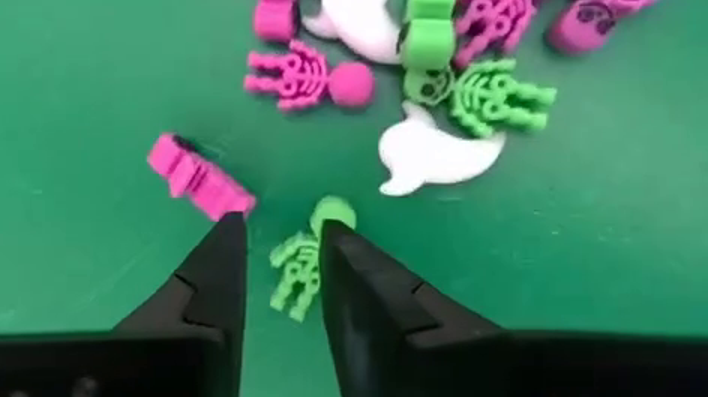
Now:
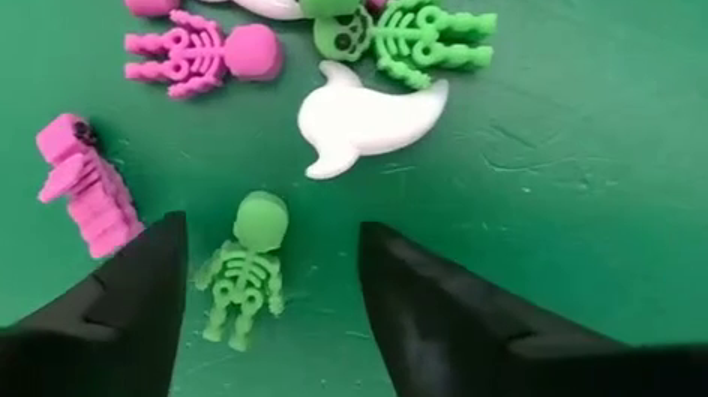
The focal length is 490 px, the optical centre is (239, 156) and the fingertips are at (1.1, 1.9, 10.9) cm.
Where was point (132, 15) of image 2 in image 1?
[255, 37]
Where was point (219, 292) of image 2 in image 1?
[290, 271]
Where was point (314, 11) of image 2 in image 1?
[412, 63]
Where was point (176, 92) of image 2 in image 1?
[284, 105]
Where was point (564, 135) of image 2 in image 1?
[592, 193]
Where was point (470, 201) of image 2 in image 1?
[505, 232]
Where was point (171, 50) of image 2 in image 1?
[285, 71]
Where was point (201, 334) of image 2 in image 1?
[269, 301]
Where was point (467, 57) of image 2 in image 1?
[526, 120]
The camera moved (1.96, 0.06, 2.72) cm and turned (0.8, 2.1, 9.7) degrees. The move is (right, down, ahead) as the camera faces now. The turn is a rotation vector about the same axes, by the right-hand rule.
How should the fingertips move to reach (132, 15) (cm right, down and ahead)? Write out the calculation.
Match in image 1: (255, 37)
Lens distortion: small
Corrected for the turn = (255, 37) rotated by (-0.8, -2.1, -9.7) degrees = (217, 45)
Parallax in x = 217 − 132 = 85 px
Pixels from centre = 217 − 239 = -22 px
Depth = (focal length × move right − pixels from centre × move ahead) / parallax = (490 × 1.96 − (-22) × 2.72) / 85 = (960.4 − (-59.84)) / 85 = 1020.24 / 85 = 12.0 cm
Right of the camera = (x − centre x) × depth / focal length = (132 − 239) × 12.0 / 490 = -2.6 cm
Down from the camera = (y − centre y) × depth / focal length = (15 − 156) × 12.0 / 490 = -3.5 cm
Offset = (right, down, depth) − fingertips = (-2.6, -3.5, 12.0) − (1.1, 1.9, 10.9) = (-3.7, -5.4, 1.1) cm
Is that point where the fingertips would close? no
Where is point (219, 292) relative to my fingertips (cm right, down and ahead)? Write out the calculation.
Match in image 1: (290, 271)
Lens distortion: small
Corrected for the turn = (290, 271) rotated by (-0.8, -2.1, -9.7) degrees = (291, 269)
Parallax in x = 291 − 219 = 72 px
Pixels from centre = 291 − 239 = 52 px
Depth = (focal length × move right − pixels from centre × move ahead) / parallax = (490 × 1.96 − 52 × 2.72) / 72 = (960.4 − 141.44) / 72 = 818.96 / 72 = 11.4 cm
Right of the camera = (x − centre x) × depth / focal length = (219 − 239) × 11.4 / 490 = -0.5 cm
Down from the camera = (y − centre y) × depth / focal length = (292 − 156) × 11.4 / 490 = 3.2 cm
Offset = (right, down, depth) − fingertips = (-0.5, 3.2, 11.4) − (1.1, 1.9, 10.9) = (-1.6, 1.3, 0.5) cm
Is that point where the fingertips would close? maybe
